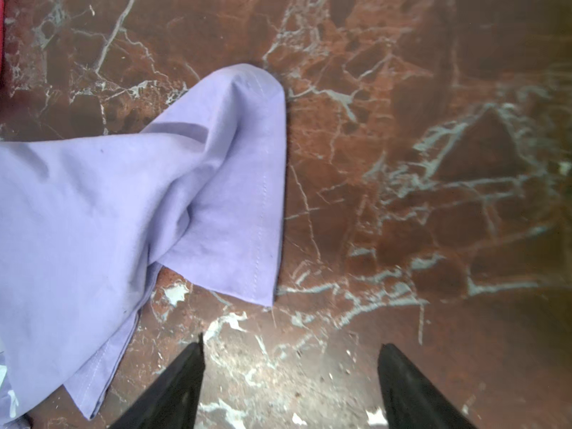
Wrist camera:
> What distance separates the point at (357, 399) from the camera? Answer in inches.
5.8 inches
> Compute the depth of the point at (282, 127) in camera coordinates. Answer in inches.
6.5 inches
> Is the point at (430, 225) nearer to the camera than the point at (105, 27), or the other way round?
the point at (430, 225)
